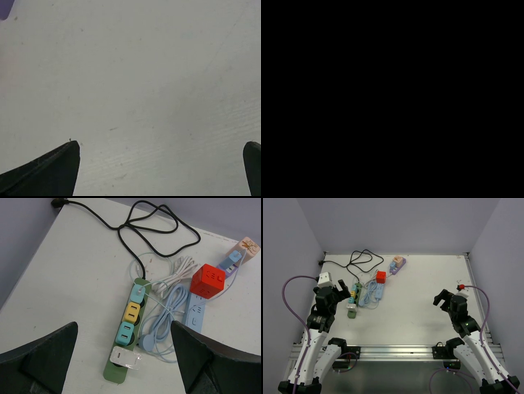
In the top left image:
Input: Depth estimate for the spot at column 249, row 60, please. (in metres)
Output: roughly 0.287 metres
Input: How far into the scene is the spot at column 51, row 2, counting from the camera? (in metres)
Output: roughly 0.441 metres
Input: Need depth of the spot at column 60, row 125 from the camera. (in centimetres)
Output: roughly 38.3 centimetres
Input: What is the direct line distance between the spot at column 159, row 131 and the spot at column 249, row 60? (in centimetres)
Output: roughly 12.3 centimetres
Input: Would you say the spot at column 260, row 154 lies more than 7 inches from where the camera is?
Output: no
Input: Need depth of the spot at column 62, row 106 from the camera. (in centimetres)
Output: roughly 38.8 centimetres
